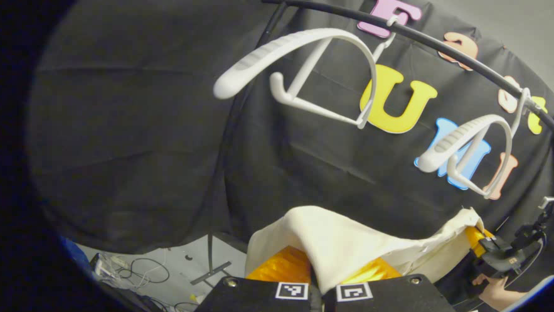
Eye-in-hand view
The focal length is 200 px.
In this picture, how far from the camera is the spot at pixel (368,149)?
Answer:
Estimated at 75.3 cm.
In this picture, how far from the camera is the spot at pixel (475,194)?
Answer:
Estimated at 53.0 cm.
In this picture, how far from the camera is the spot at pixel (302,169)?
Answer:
Estimated at 89.1 cm.
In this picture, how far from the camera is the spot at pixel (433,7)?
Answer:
Estimated at 51.8 cm.
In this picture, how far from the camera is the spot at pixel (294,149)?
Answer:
Estimated at 89.2 cm.
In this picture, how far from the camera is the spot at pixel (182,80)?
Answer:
Estimated at 67.4 cm.
